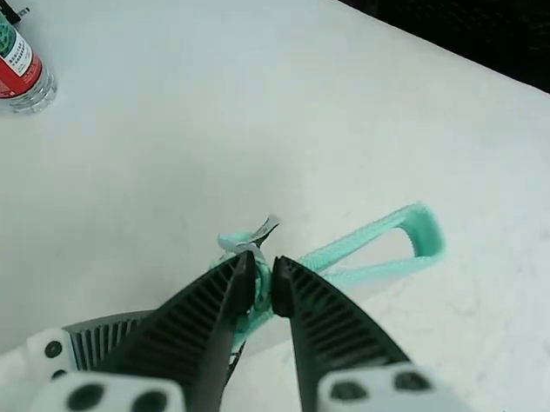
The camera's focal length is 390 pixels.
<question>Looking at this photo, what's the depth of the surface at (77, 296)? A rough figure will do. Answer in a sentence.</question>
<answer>The surface at (77, 296) sits about 36 cm away.</answer>
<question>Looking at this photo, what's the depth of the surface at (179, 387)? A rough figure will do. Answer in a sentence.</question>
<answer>The surface at (179, 387) sits about 7 cm away.</answer>
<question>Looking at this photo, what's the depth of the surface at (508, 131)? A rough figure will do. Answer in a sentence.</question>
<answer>The surface at (508, 131) sits about 39 cm away.</answer>
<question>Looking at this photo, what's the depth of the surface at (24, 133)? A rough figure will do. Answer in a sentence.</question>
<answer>The surface at (24, 133) sits about 41 cm away.</answer>
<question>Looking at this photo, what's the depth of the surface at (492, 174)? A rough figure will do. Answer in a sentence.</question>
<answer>The surface at (492, 174) sits about 37 cm away.</answer>
